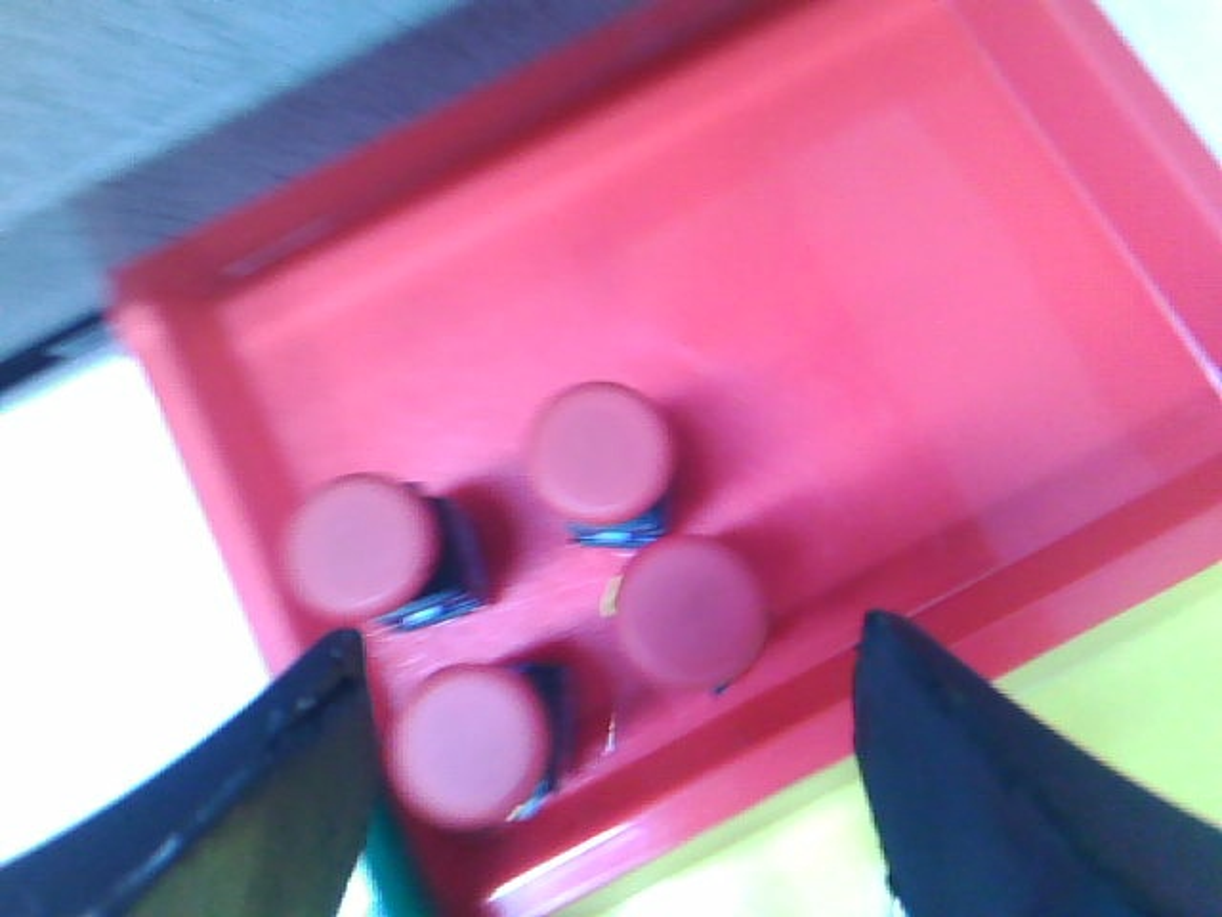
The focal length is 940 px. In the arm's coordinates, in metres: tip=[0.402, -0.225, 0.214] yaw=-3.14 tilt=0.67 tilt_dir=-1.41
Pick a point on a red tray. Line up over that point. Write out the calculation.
Red tray: at (898, 243)
Going straight down, the gripper lands at: (705, 715)
Gap right in the image ≈ 0.073 m
Gap up in the image ≈ 0.153 m
Image right, in the arm's axes = (cos(yaw), sin(yaw)) = (cos(-3.14), sin(-3.14)) = (-1.000, -0.002)
Image up, in the arm's axes = (-sin(yaw), cos(yaw)) = (0.002, -1.000)
Move = gap right × image right + gap up × image up = 0.073 × (-1.000, -0.002) + 0.153 × (0.002, -1.000) = (-0.073, -0.153) m
Target = tip + move = (0.402, -0.225) + (-0.073, -0.153) = (0.329, -0.378) m
Length of the move = √((-0.073)² + (-0.153)²) = 0.170 m
Lined up before the move (within 0.02 m)? 0.170 ≥ 0.02, so no
